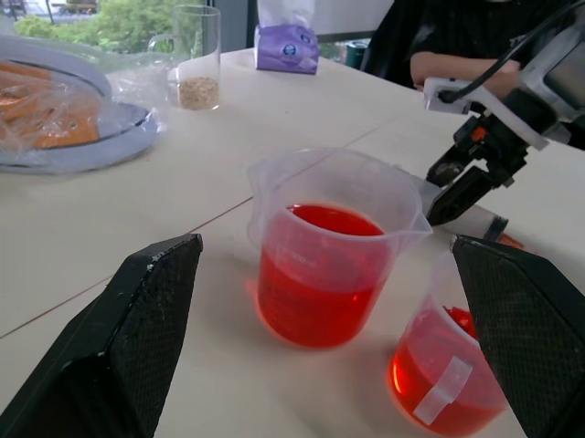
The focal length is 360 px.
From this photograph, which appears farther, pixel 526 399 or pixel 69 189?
pixel 69 189

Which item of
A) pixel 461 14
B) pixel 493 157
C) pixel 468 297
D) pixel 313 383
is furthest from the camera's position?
pixel 461 14

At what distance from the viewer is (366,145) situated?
1.544 feet

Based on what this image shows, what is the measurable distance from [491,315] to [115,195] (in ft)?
1.093

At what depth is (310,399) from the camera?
20.2 cm

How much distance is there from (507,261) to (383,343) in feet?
0.580

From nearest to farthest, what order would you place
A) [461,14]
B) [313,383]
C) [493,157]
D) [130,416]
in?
[130,416] → [313,383] → [493,157] → [461,14]

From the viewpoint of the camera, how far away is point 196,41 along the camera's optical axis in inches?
18.16

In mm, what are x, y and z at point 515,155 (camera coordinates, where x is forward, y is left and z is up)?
(290, -180, 52)

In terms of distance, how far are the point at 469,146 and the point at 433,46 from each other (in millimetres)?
839

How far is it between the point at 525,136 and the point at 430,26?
89.2cm

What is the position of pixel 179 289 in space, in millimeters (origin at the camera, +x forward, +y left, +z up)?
(83, 26, -16)

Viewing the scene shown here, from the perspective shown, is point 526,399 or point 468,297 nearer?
point 526,399

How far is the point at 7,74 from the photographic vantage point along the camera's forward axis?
313mm

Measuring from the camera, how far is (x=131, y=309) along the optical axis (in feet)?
0.204

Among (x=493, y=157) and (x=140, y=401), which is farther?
(x=493, y=157)

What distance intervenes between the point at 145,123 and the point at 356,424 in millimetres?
348

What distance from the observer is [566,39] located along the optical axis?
0.259 metres

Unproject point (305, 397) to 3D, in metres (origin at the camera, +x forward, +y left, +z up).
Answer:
(0.202, -0.007, -0.101)

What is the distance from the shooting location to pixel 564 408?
0.202 feet

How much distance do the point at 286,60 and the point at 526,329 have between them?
0.675m

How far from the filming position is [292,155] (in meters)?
0.245

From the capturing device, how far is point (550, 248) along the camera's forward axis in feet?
1.050
